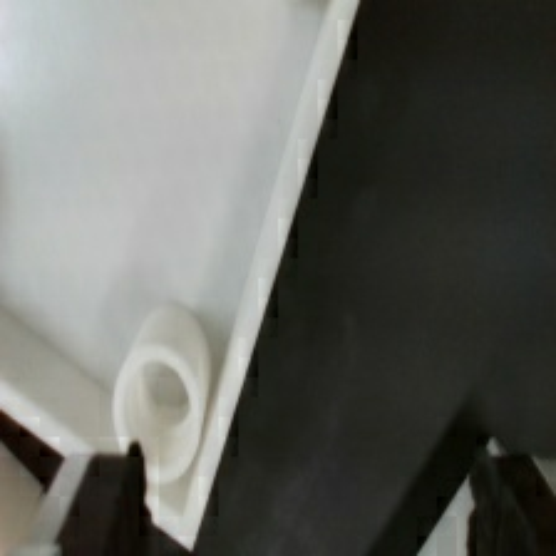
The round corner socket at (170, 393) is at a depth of 17.7 cm.
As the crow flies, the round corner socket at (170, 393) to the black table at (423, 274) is 11.6 cm.
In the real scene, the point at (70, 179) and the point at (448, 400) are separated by 17.3 cm, point to point.
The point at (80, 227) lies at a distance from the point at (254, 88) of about 7.9 cm.
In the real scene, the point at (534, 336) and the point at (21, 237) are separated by 22.4 cm, point to point.
